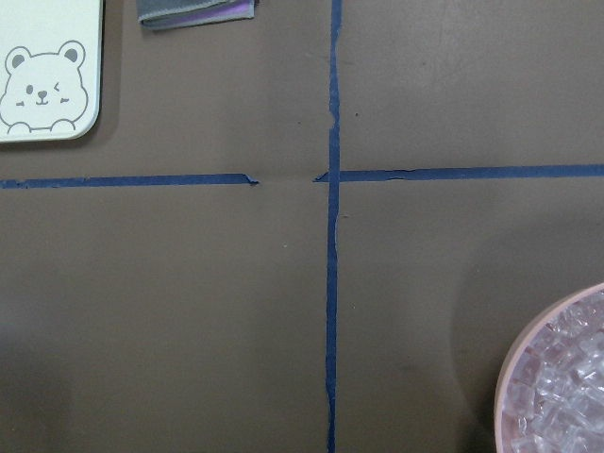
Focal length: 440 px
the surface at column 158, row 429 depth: 16.8 inches
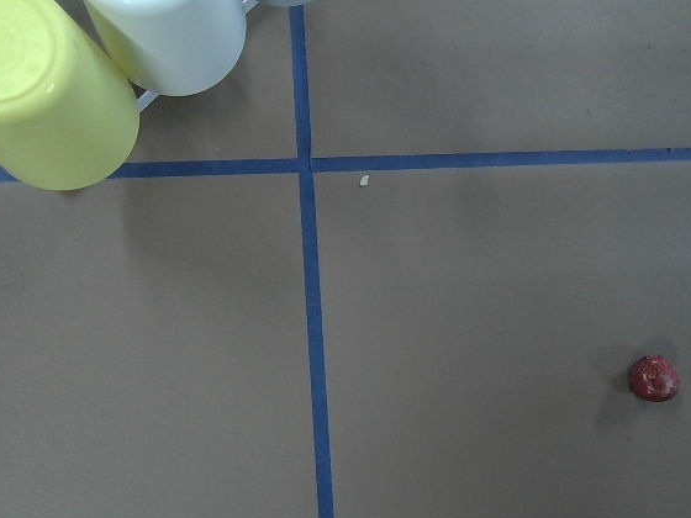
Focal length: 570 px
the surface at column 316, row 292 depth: 14.9 inches
